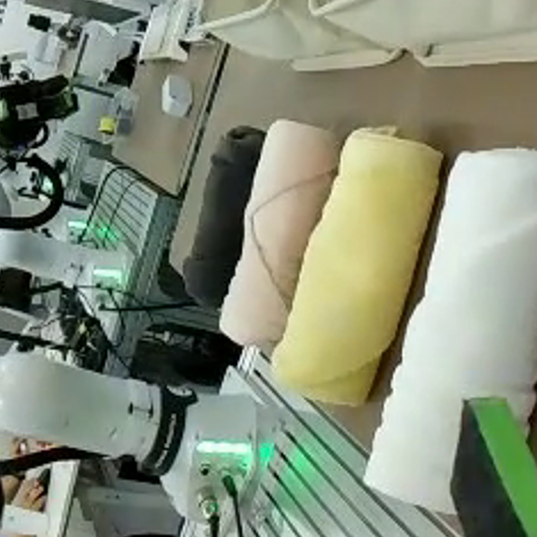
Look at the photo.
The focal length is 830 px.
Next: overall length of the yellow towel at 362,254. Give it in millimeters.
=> around 207 millimeters
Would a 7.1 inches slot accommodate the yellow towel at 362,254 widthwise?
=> yes
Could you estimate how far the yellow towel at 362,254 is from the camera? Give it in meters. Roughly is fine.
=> around 0.62 meters
